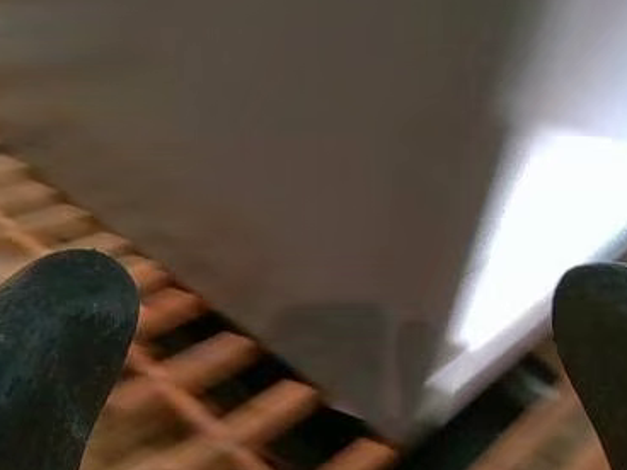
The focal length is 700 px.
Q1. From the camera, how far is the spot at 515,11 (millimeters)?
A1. Depth: 219 mm.

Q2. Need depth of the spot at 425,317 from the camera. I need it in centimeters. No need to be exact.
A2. Depth: 28 cm.

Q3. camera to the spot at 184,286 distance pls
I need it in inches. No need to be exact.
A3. Estimated at 16 in.

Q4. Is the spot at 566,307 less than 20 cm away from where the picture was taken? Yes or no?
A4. Yes.

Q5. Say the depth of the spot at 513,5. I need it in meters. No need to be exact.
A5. The spot at 513,5 sits about 0.22 m away.

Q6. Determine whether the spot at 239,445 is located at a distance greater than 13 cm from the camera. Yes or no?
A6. Yes.

